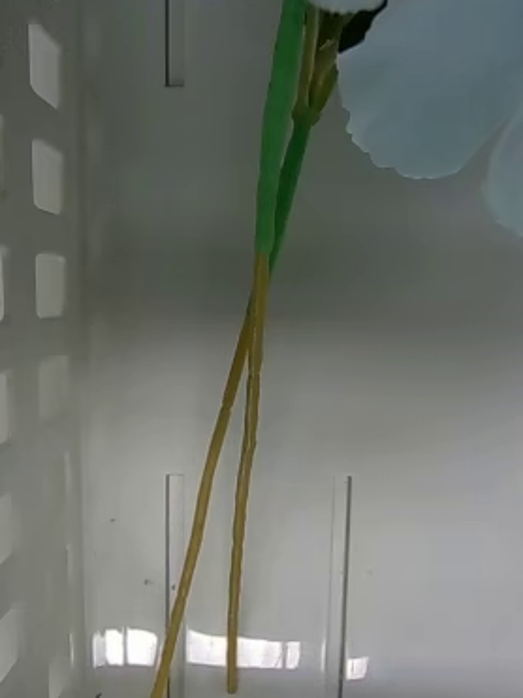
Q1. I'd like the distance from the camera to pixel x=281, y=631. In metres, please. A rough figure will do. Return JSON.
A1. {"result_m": 0.22}

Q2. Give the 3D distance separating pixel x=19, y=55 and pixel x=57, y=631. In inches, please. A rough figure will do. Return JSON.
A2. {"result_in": 6}

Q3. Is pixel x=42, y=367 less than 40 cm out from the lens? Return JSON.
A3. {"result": true}

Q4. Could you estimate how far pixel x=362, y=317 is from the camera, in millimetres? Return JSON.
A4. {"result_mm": 211}

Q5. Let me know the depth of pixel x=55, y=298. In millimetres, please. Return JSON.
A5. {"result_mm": 190}

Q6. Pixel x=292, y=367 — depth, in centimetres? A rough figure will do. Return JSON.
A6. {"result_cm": 21}

